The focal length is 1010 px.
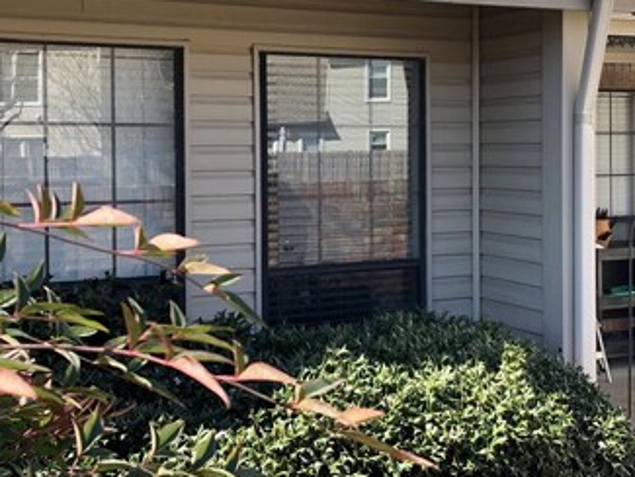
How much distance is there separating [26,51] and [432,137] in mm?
2476

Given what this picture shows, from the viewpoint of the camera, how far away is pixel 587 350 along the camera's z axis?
5.61 m

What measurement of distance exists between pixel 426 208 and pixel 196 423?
259 centimetres

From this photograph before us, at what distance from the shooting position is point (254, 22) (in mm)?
5866

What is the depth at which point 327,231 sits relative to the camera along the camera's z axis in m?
6.19

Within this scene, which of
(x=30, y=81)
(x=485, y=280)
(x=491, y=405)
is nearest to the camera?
(x=491, y=405)

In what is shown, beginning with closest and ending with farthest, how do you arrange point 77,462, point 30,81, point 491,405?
point 77,462 < point 491,405 < point 30,81

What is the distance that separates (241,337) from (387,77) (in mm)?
2017

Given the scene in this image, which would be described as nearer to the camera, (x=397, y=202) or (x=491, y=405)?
(x=491, y=405)

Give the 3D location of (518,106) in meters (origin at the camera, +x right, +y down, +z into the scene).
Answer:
(1.21, -0.79, 5.97)

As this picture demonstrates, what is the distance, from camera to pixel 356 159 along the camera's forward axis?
6.23 metres

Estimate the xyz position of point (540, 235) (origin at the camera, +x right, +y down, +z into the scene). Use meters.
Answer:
(1.30, -0.02, 5.81)

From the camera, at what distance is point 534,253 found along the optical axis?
5.88m

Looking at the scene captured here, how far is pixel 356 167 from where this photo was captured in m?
6.24

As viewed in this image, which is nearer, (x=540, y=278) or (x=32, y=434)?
(x=32, y=434)

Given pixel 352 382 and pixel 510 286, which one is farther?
pixel 510 286

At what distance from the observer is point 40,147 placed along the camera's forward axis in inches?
216

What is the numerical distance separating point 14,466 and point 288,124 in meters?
3.85

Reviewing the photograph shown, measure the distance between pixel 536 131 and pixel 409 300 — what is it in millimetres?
1354

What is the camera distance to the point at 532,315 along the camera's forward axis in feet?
19.5

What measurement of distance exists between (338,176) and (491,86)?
3.67 ft

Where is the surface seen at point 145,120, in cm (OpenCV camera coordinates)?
(-97, -67, 572)

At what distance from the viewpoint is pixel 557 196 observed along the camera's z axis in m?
5.61
